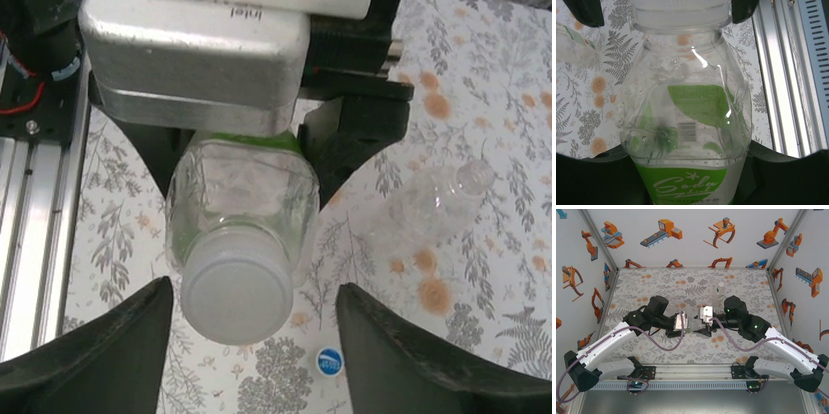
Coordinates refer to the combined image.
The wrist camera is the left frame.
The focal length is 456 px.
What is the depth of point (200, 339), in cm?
42.1
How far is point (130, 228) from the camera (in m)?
0.440
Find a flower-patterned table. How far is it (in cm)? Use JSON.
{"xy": [533, 339], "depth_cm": 51.5}
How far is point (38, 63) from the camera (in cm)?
43.6
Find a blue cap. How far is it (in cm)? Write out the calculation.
Pixel: (329, 361)
Edge pixels: (330, 347), (330, 376)
Apparent size = 376 - 347 = 29 px
Actual size ≈ 2.7 cm
Distance from the camera = focal length * actual size / apparent size = 456 * 2.7 / 29 = 42.5 cm
